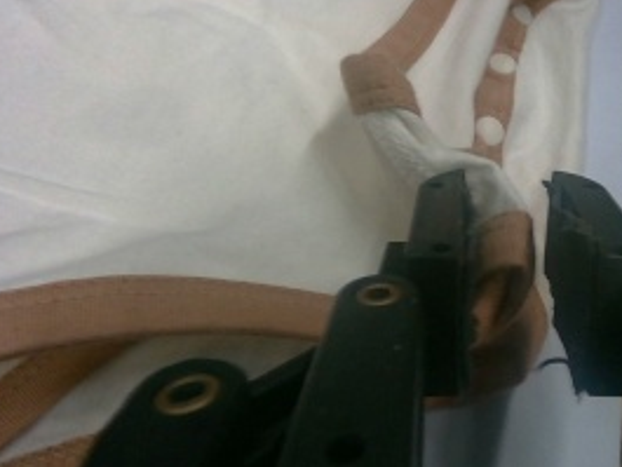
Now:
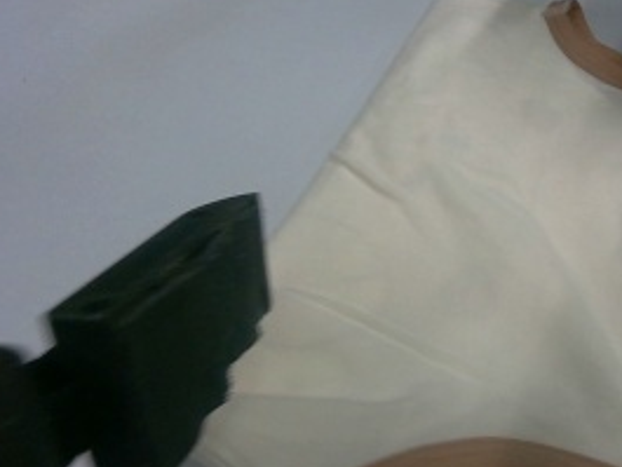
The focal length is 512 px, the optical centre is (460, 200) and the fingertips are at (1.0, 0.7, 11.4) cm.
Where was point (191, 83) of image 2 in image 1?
out of view
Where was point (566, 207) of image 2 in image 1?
[313, 15]
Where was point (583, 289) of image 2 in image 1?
[322, 108]
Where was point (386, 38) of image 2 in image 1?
out of view
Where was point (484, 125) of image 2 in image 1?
out of view
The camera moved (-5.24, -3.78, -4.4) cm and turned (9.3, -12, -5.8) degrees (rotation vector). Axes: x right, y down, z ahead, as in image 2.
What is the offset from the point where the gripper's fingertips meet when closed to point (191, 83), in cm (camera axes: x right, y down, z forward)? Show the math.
Same point in image 1: out of view, so can't triangulate
Depth by eye ≈ 26.7 cm
Right of the camera ≈ -14.2 cm
Down from the camera ≈ -6.2 cm
Offset = (right, down, depth) − fingertips = (-14.2, -6.2, 26.7) − (1.0, 0.7, 11.4) = (-15.2, -6.9, 15.3) cm
Between the fingers? no
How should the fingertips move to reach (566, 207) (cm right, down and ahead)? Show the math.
Same point in image 1: (313, 15)
Lens distortion: small
Without the rotation = (313, 15) rotated by (-9.3, 12, 5.8) degrees = (442, 102)
Disparity in x = 442 − 566 = -124 px
Pixels from centre = 442 − 460 = -18 px
Depth = (focal length × move right − pixels from centre × move ahead) ÷ disparity = (512 × (-5.24) − (-18) × (-4.4)) ÷ (-124) = (-2682.88 − 79.2) ÷ (-124) = -2762.08 ÷ (-124) = 22.3 cm
Right of the camera = (x − centre x) × depth ÷ focal length = (566 − 460) × 22.3 ÷ 512 = 4.6 cm
Down from the camera = (y − centre y) × depth ÷ focal length = (207 − 200) × 22.3 ÷ 512 = 0.3 cm
Offset = (right, down, depth) − fingertips = (4.6, 0.3, 22.3) − (1.0, 0.7, 11.4) = (3.6, -0.4, 10.9) cm
Between the fingers? no
